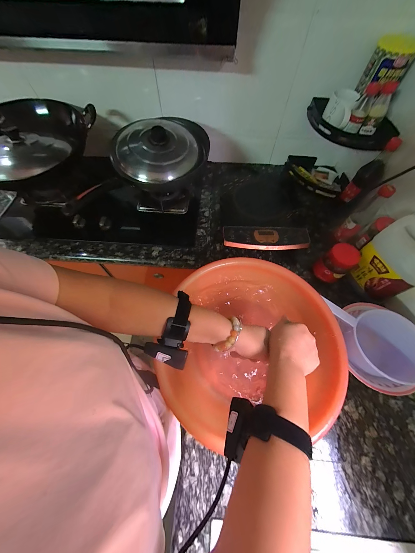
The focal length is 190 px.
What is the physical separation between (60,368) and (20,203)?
2.895ft

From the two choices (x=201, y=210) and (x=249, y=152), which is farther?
(x=249, y=152)

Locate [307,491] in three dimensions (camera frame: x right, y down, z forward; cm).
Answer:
(9.3, 20.2, 18.1)

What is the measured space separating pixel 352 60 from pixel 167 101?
678 millimetres

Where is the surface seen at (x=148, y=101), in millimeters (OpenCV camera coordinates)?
(-269, -799, 883)

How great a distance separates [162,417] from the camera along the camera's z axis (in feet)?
1.087

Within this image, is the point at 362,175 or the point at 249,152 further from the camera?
the point at 249,152

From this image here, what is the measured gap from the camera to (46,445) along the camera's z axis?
13.0 centimetres

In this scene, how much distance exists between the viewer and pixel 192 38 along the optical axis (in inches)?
21.84

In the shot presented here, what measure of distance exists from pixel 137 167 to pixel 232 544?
75.6cm

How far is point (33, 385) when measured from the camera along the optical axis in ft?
0.460

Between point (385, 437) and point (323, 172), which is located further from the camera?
point (323, 172)

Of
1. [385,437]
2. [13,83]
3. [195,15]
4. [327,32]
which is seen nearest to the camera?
[385,437]

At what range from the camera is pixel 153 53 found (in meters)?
0.568

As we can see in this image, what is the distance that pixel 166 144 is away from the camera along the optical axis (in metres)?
0.615

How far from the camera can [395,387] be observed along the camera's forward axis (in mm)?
428

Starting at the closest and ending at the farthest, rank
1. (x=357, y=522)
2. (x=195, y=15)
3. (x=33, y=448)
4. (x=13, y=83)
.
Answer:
(x=33, y=448) < (x=357, y=522) < (x=195, y=15) < (x=13, y=83)

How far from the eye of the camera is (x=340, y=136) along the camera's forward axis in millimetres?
635

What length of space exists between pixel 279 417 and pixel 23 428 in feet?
0.767

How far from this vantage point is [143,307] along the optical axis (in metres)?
0.293

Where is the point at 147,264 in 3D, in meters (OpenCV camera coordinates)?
(-0.200, -0.039, 0.644)

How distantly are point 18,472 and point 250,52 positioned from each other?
1.018 metres

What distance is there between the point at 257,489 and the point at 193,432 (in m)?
0.182
